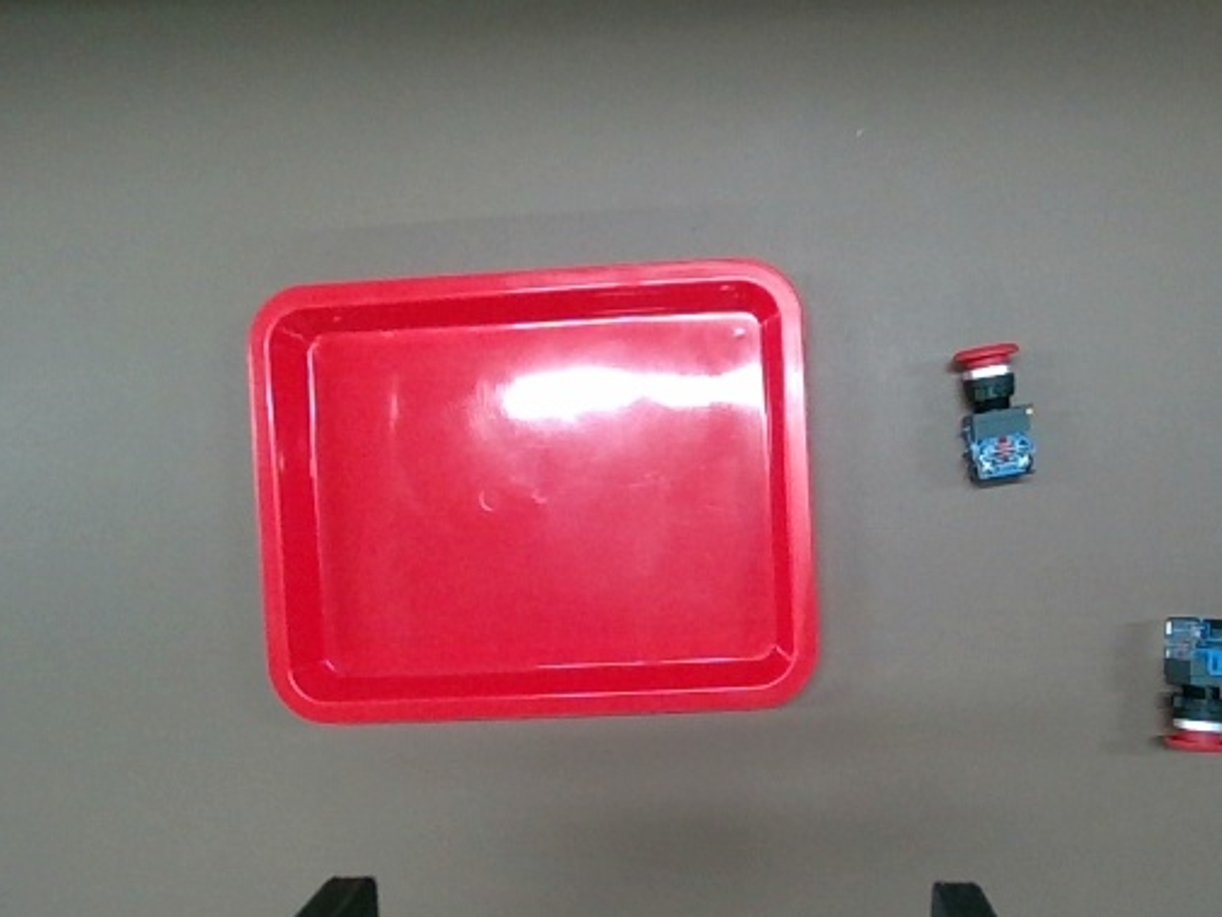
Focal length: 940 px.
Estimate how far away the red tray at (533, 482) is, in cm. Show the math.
True size ~ 32.6 cm
Opposite edges: (260, 509), (806, 480)
Apparent size = sqrt((806 - 260)**2 + (509 - 480)**2) = 547 px
Distance = focal length * true size / apparent size = 940 * 32.6 / 547 = 56.0 cm
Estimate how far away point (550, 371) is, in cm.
57.6
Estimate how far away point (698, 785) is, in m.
0.584
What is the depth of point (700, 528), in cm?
57.7
